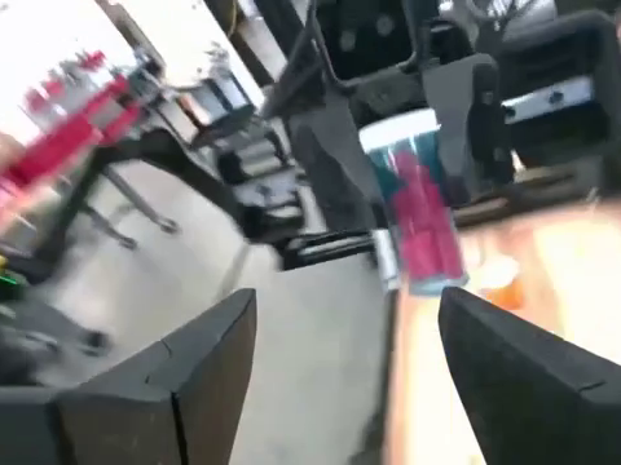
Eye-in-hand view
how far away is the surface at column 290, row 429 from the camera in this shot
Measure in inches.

62.9

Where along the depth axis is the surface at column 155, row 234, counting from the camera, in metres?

3.695

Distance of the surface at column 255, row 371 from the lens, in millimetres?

1916

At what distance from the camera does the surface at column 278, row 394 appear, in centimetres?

174.9

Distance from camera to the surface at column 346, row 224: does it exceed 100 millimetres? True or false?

true

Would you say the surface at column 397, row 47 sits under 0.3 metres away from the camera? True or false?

true

